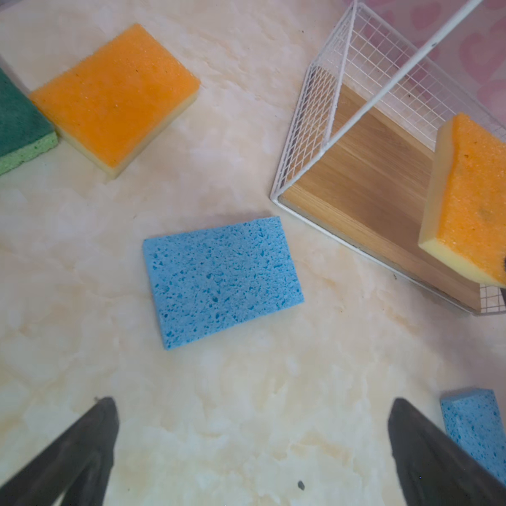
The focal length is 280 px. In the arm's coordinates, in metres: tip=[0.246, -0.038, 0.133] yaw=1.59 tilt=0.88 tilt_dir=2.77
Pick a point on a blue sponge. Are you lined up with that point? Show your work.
Blue sponge: at (223, 276)
Going straight down, the gripper lands at: (174, 384)
Offset right in the image ≈ 0.028 m
Offset up in the image ≈ 0.072 m
Image right, in the arm's axes = (cos(yaw), sin(yaw)) = (cos(1.59), sin(1.59)) = (-0.019, 1.000)
Image up, in the arm's axes = (-sin(yaw), cos(yaw)) = (-1.000, -0.019)
Move = offset right · image right + offset up · image up = 0.028 · (-0.019, 1.000) + 0.072 · (-1.000, -0.019) = (-0.073, 0.027) m
Goal = tip + move = (0.246, -0.038) + (-0.073, 0.027) = (0.173, -0.011) m
Distance to move = √((-0.073)² + 0.027²) = 0.078 m
Lined up (within 0.02 m)? 0.078 ≥ 0.02, so no
